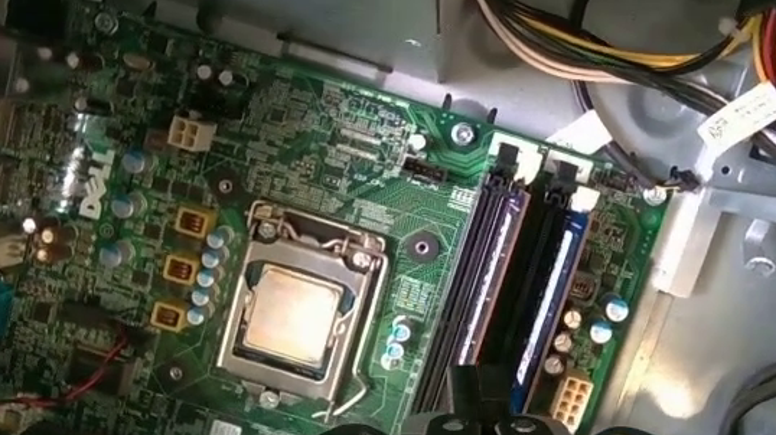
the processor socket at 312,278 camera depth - 20.6 cm
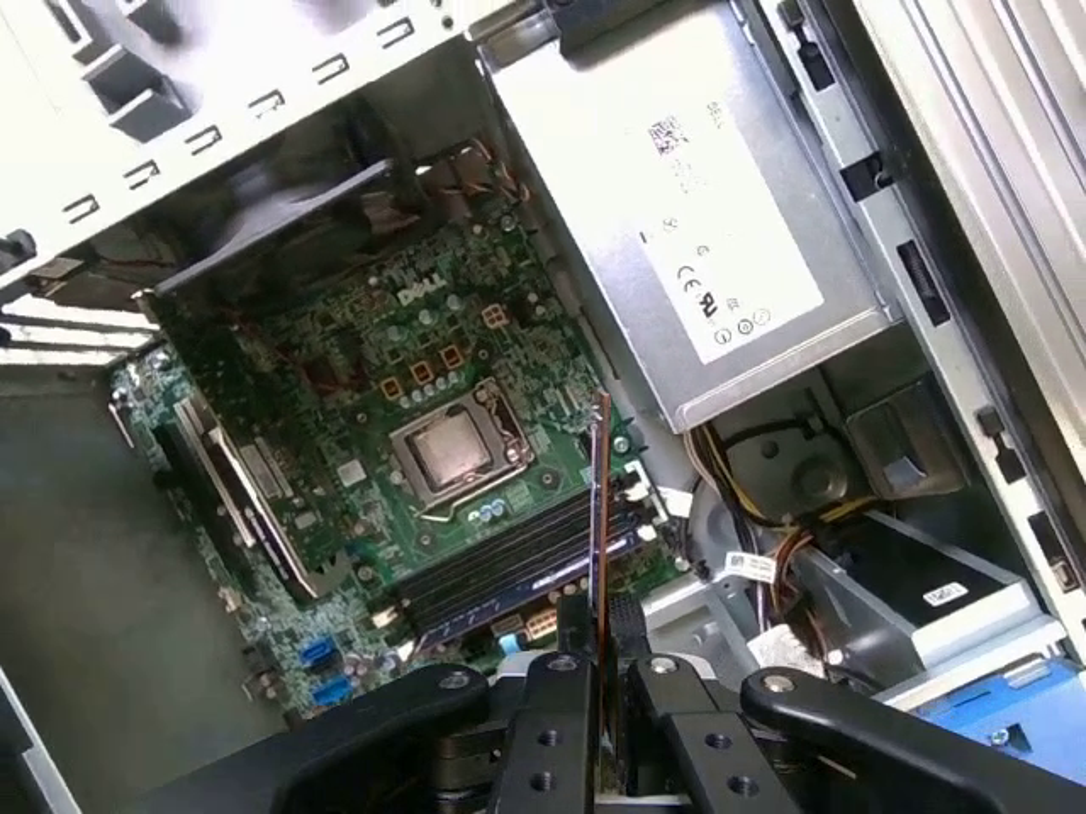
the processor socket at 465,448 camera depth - 35.9 cm
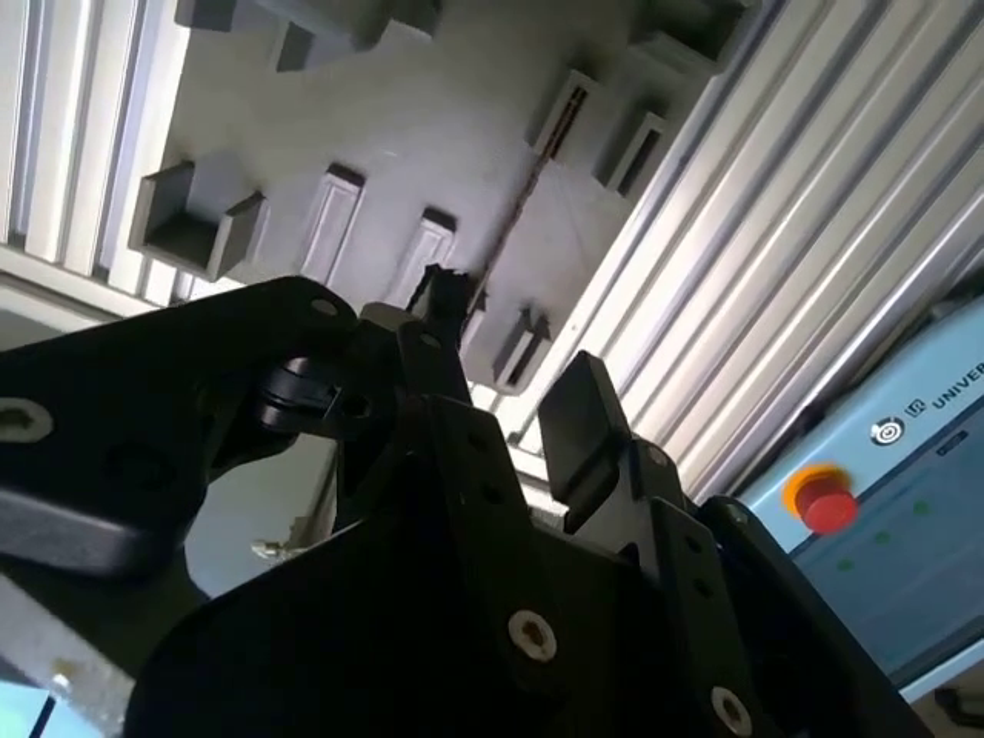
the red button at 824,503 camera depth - 32.0 cm
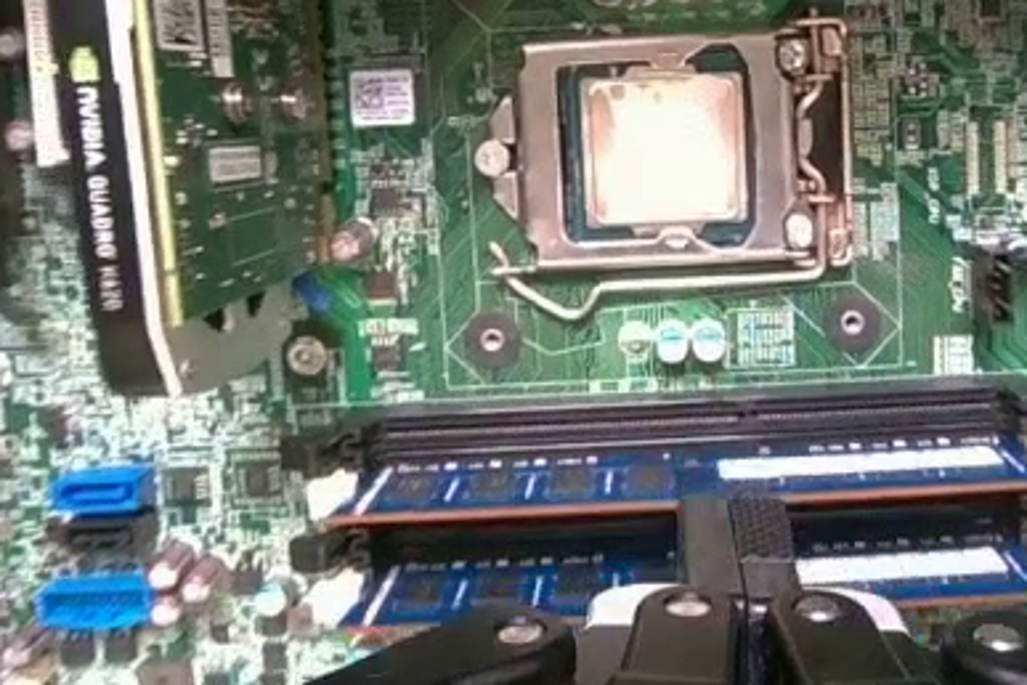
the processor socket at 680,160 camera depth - 21.1 cm
